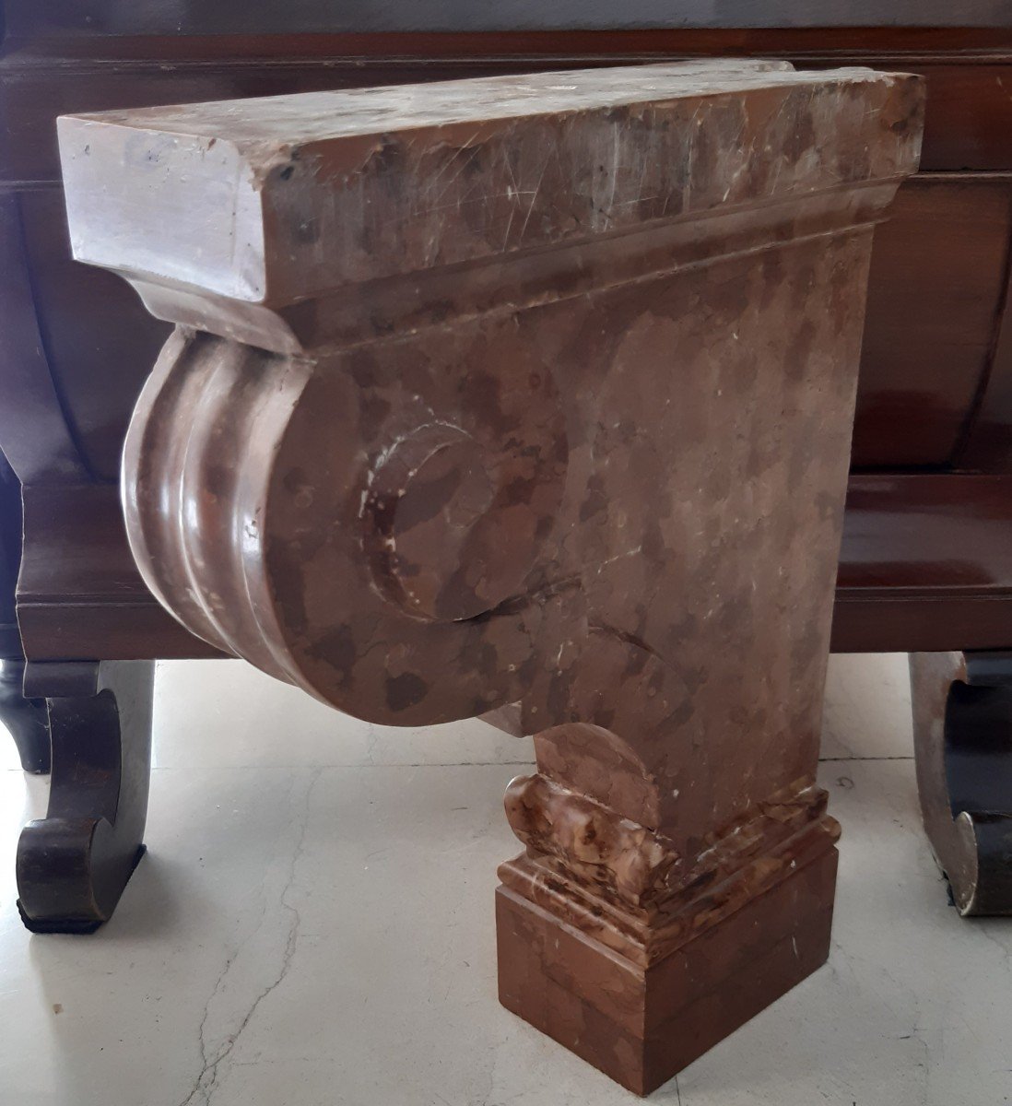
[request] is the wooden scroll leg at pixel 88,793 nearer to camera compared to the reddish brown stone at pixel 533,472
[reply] no
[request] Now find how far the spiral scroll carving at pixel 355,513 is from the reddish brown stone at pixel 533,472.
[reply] approx. 18.6 centimetres
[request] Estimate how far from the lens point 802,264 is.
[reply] approx. 192.0 centimetres
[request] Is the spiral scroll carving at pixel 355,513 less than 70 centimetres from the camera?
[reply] no
